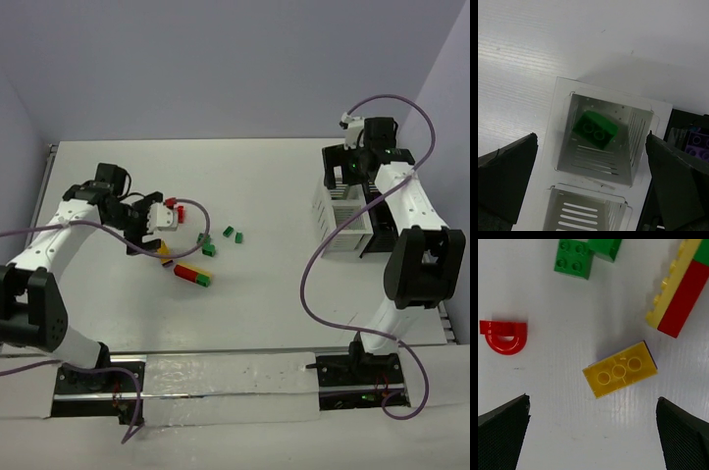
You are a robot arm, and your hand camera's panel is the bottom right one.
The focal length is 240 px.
Which way should the end effector shift to line up with the yellow brick near (620,369), left or right?
A: right
B: left
A

how far do the fingers have to go forward to get to the yellow brick near (620,369)
A: 5.8 centimeters
B: 1.4 centimeters
C: 2.8 centimeters
A

